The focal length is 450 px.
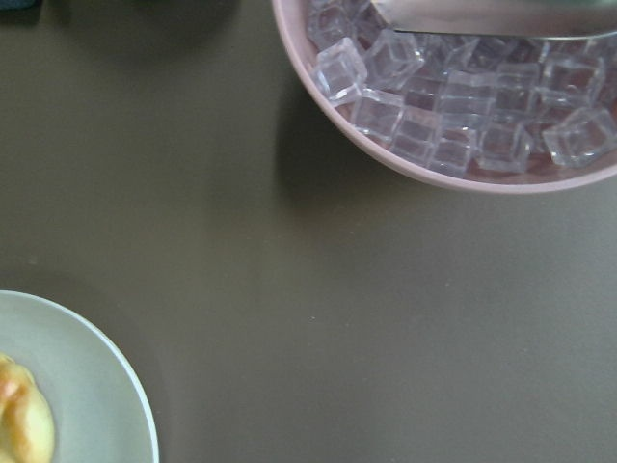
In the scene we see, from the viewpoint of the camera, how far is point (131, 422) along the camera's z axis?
0.270 m

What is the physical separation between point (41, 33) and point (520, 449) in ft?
1.335

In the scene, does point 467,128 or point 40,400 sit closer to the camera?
point 467,128

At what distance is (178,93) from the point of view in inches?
11.60

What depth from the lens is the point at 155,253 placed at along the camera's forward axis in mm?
286

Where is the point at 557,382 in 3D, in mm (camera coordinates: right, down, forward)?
(145, 89, 261)

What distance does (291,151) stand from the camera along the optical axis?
0.936ft

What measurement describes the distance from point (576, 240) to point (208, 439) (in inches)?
9.98

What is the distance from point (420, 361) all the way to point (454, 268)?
0.059 meters

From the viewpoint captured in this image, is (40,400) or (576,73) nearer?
(576,73)

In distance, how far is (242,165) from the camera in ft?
0.941

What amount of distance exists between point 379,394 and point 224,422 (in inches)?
3.79

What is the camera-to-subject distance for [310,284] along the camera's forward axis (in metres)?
0.277

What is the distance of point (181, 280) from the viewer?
0.283 meters

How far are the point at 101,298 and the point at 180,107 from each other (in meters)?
0.134

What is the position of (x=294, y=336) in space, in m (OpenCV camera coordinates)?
(-0.009, 0.065, 0.274)

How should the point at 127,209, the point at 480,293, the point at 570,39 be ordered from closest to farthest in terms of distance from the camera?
1. the point at 570,39
2. the point at 480,293
3. the point at 127,209

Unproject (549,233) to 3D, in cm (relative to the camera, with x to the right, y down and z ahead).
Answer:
(14.5, 0.2, 26.9)

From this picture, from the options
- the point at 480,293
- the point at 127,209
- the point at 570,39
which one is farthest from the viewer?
the point at 127,209

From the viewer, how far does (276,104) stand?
28.9cm

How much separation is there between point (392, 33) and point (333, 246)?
0.125m

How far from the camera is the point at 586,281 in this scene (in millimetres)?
265

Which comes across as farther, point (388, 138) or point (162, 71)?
point (162, 71)
